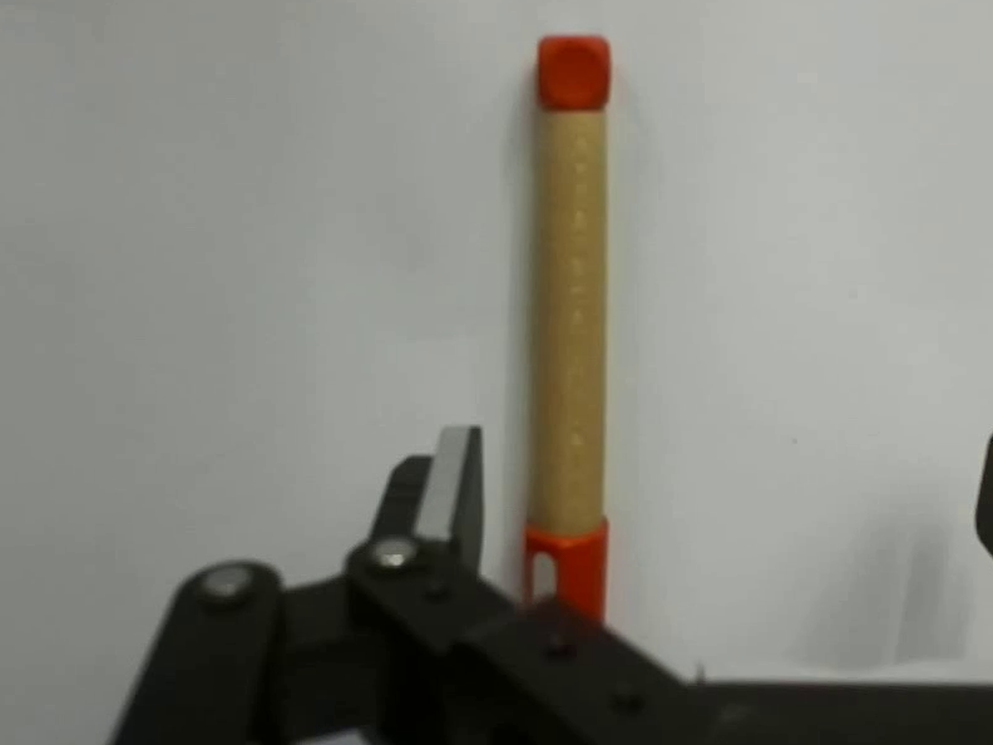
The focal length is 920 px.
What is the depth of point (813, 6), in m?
0.151
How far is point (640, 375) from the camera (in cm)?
17.0
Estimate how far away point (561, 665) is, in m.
0.090
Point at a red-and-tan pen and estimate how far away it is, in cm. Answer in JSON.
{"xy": [564, 533], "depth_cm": 16.3}
